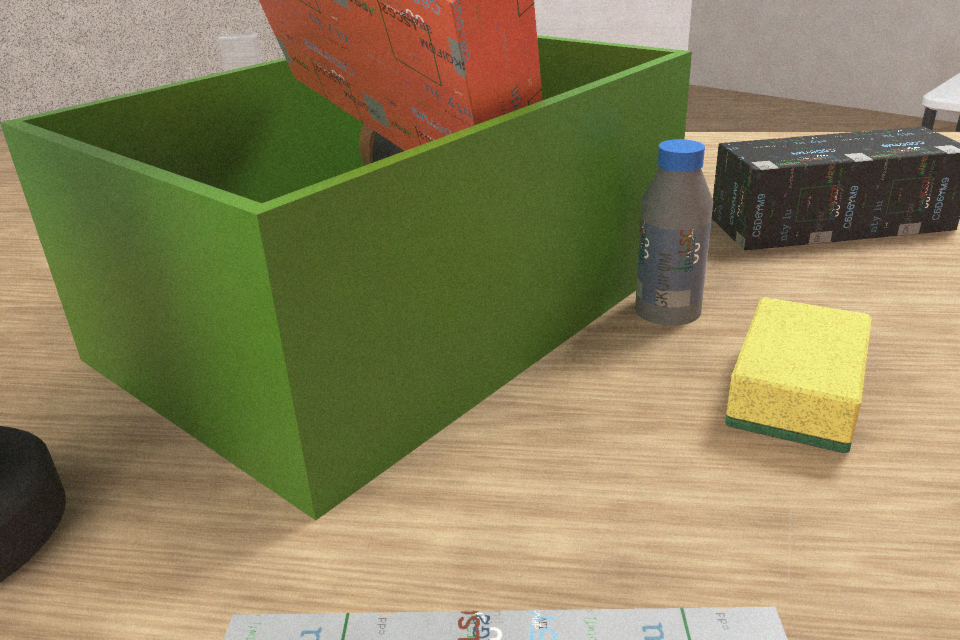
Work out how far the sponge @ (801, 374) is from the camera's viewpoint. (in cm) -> 44.7 centimetres
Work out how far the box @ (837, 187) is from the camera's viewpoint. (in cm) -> 65.7 centimetres
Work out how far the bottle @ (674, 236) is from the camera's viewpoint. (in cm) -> 53.7 centimetres
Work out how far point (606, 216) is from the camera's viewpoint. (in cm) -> 55.1 centimetres
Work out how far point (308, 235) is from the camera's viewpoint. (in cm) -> 35.3 centimetres
